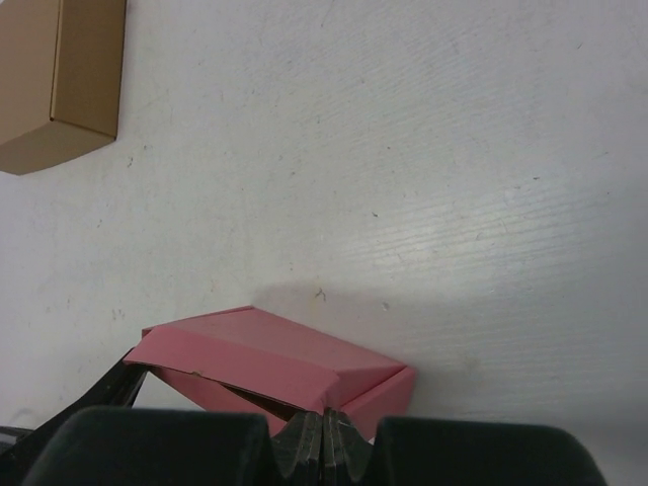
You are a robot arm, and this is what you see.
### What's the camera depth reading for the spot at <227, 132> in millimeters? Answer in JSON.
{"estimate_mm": 308}

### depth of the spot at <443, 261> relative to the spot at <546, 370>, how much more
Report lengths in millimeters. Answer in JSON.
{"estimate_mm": 30}

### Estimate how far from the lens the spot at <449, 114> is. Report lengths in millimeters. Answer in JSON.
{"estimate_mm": 208}

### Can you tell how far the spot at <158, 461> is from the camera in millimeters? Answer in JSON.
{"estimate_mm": 34}

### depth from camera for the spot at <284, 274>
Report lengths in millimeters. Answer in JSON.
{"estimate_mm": 267}

